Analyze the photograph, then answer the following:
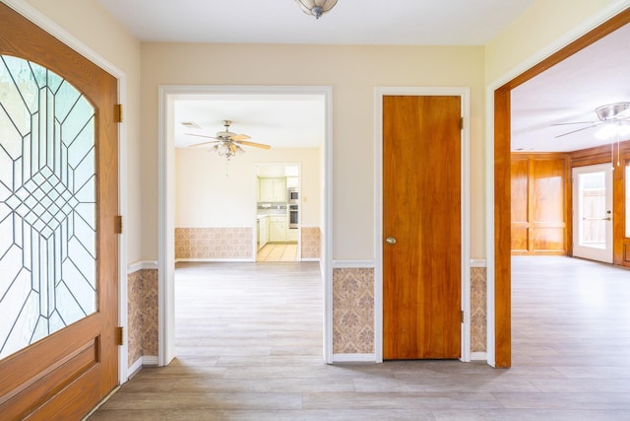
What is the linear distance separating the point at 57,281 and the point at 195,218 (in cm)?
490

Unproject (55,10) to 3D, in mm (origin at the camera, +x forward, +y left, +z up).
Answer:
(1479, 1322, 1019)

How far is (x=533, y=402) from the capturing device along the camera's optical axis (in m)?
1.80

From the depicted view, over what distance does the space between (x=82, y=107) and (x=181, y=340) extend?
2015mm

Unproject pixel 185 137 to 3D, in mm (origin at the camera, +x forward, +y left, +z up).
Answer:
(5164, 2303, 1296)

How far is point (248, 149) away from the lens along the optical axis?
20.3ft

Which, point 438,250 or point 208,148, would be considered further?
point 208,148

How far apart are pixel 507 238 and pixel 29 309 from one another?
2963 mm

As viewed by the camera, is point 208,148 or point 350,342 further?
point 208,148

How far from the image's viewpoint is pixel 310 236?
6.27 metres

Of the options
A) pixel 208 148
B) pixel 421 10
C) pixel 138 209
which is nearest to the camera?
pixel 421 10

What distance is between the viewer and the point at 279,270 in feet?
17.7

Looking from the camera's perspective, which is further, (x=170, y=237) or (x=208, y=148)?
(x=208, y=148)

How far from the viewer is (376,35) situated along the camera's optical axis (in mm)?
2111

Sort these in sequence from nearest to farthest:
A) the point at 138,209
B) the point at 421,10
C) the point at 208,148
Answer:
the point at 421,10 → the point at 138,209 → the point at 208,148

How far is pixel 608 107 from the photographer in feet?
12.1

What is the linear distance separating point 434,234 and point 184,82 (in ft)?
7.36

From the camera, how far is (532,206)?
6852mm

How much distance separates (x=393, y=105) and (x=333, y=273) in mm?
1383

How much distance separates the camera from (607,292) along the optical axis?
411 cm

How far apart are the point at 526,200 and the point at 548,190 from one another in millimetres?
580

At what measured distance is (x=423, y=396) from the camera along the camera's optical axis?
6.06 ft

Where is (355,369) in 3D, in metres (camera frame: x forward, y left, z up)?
(2.16, -0.30, -1.18)
